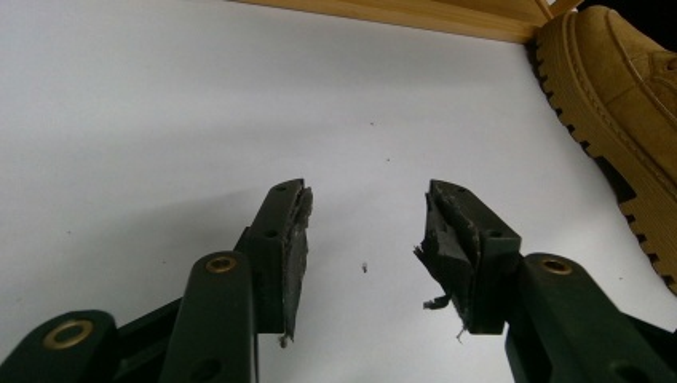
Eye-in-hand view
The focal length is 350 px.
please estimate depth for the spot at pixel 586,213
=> The spot at pixel 586,213 sits about 27.8 cm away.
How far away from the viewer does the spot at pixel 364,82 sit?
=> Roughly 21.2 cm.
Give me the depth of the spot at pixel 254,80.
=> Somewhere near 17.3 cm.
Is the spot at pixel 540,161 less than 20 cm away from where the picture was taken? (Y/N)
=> N
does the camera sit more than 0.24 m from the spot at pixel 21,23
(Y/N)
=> N
